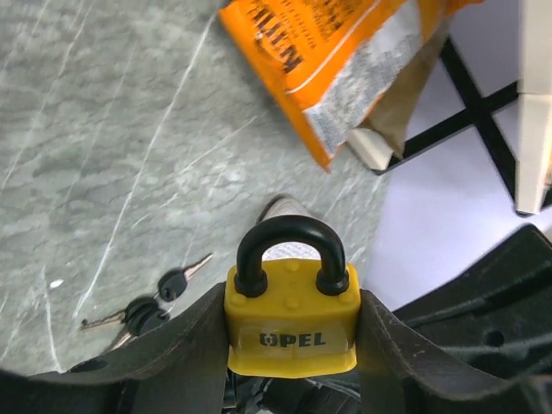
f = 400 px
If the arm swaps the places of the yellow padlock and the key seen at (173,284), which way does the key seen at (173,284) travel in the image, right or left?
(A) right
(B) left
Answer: A
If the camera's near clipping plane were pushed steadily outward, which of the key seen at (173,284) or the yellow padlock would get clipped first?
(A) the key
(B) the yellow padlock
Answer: B
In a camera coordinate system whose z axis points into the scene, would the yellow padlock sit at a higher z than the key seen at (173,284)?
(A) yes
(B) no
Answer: B
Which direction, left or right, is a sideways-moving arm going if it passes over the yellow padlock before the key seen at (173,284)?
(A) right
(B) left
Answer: B
